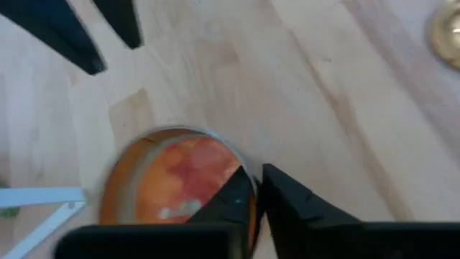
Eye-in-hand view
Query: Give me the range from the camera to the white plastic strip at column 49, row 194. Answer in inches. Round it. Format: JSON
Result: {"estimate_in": 7}
